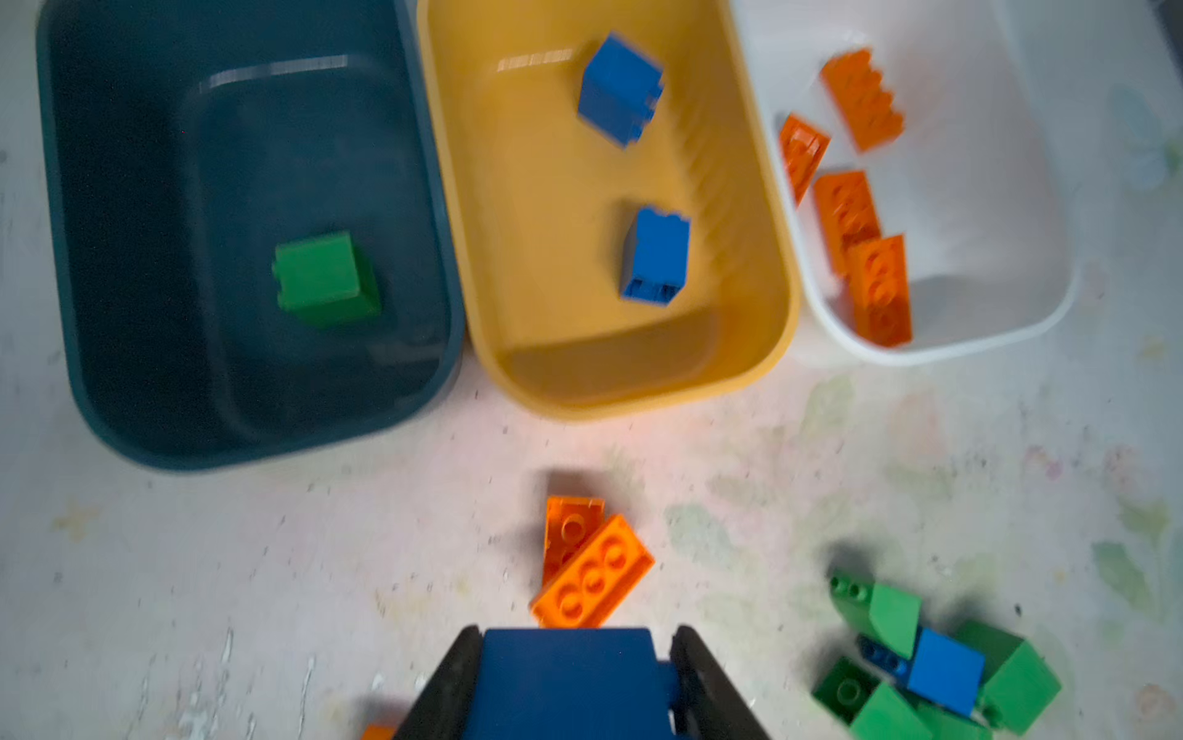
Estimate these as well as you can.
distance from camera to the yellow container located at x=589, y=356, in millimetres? 256mm.
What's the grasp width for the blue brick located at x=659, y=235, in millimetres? 36mm.
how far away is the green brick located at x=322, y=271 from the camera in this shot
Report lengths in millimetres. 217mm.
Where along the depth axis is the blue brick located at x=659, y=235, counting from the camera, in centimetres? 23.3cm.
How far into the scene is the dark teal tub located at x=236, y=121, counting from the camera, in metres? 0.252m.
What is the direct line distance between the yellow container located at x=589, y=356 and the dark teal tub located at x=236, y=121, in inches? 9.9in.
